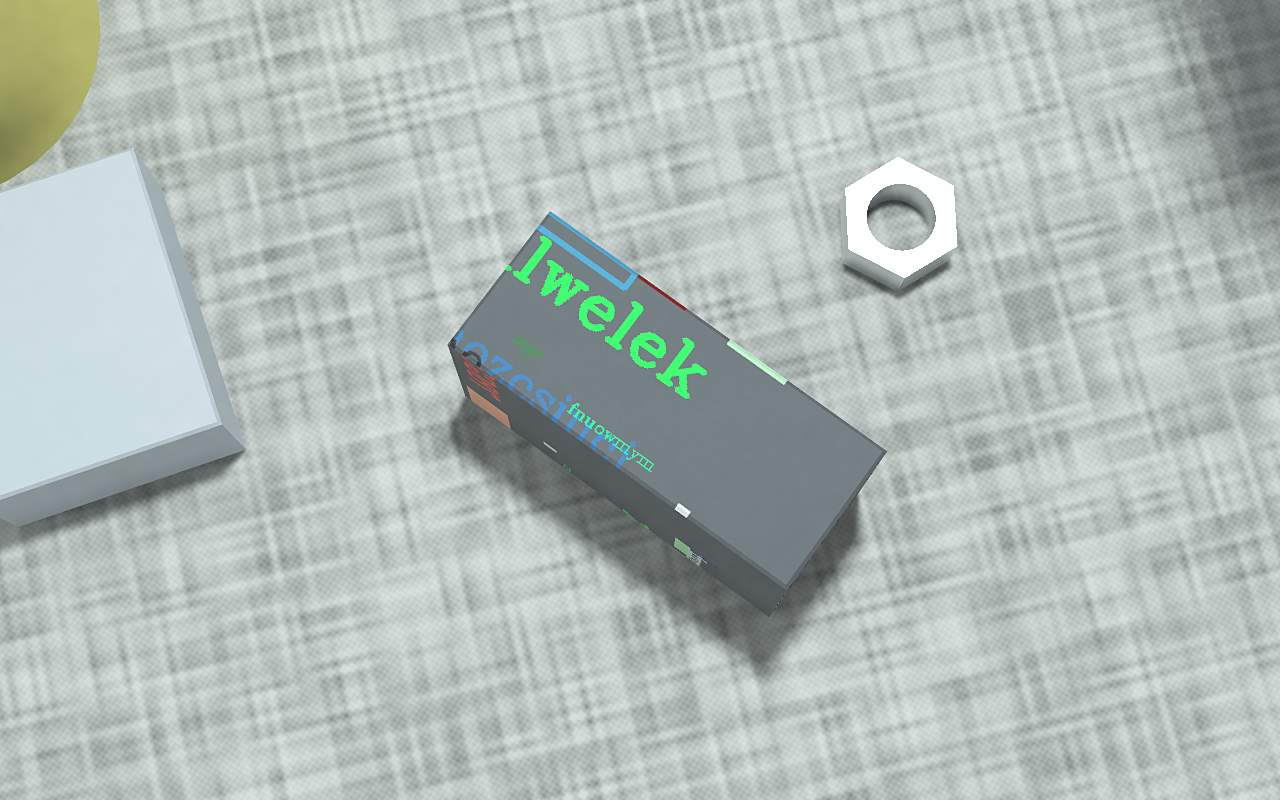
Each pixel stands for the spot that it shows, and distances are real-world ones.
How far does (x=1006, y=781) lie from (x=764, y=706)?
0.191 ft

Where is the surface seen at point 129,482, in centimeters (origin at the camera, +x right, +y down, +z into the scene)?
(-11.9, 1.9, 51.7)

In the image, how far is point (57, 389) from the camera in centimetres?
49.5

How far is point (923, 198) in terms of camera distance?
1.738 ft

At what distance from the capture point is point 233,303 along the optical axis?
21.00 inches

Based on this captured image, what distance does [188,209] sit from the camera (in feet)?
1.765

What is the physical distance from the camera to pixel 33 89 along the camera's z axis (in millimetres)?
512

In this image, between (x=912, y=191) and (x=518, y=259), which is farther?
(x=912, y=191)

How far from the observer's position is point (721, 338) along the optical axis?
0.474 meters

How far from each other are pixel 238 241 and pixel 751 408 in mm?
143

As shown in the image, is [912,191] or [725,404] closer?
[725,404]

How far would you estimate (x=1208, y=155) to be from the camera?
0.543 m

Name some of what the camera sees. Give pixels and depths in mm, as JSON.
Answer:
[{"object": "box", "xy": [661, 413], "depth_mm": 471}]

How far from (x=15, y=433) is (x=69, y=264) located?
4.0 cm

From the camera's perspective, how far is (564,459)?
0.512 metres

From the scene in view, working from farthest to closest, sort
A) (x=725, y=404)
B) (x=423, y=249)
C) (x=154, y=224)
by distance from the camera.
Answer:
1. (x=423, y=249)
2. (x=154, y=224)
3. (x=725, y=404)

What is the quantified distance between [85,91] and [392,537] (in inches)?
5.24

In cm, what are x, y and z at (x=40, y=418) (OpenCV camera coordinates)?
(-13.3, 0.4, 49.3)
